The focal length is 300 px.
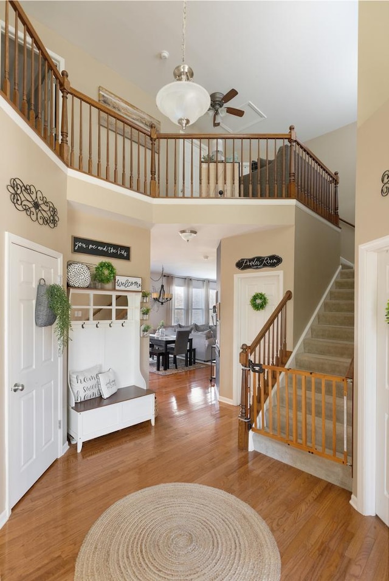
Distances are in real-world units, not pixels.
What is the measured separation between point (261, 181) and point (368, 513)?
170 inches

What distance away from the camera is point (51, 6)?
3848 mm

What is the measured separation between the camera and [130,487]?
268 centimetres

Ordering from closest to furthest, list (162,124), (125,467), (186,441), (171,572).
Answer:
(171,572) → (125,467) → (186,441) → (162,124)

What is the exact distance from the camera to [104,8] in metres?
3.85

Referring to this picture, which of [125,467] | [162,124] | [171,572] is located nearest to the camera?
[171,572]

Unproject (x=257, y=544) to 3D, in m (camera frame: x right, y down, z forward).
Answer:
(0.43, 1.74, 2.04)

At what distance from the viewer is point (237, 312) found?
507 centimetres

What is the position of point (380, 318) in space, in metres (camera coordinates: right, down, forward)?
(1.47, 0.22, 2.34)

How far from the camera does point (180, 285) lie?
12.1 m

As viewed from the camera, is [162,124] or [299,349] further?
[162,124]

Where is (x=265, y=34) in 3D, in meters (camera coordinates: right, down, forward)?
(0.99, -3.56, 4.13)

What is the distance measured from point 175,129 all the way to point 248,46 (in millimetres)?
2328

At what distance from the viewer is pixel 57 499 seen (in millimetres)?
2488

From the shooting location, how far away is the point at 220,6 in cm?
374

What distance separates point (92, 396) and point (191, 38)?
5.06m

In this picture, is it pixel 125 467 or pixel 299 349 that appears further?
pixel 299 349

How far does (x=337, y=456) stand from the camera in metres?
2.80

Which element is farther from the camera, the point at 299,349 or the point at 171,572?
the point at 299,349

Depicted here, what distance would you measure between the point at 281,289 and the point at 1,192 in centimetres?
362

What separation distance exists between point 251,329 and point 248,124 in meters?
4.37

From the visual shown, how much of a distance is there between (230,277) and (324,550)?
3762 millimetres

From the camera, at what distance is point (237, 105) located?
566 centimetres
